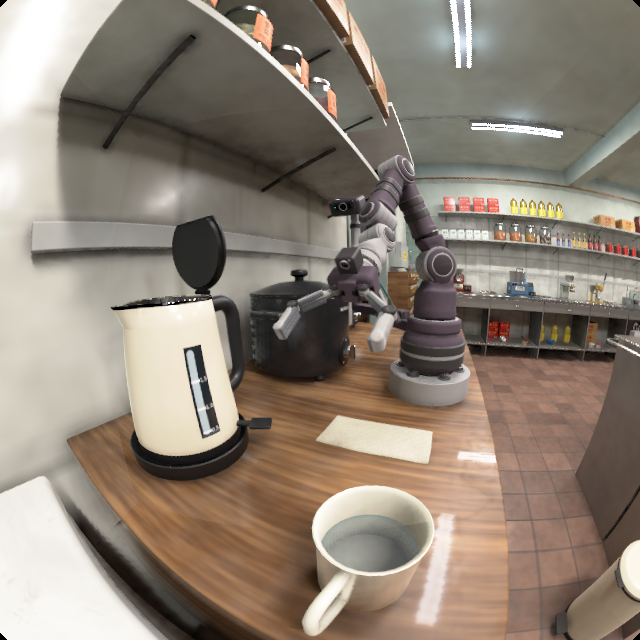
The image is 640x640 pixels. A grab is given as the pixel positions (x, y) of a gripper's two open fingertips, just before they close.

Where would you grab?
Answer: [[304, 562], [433, 555]]

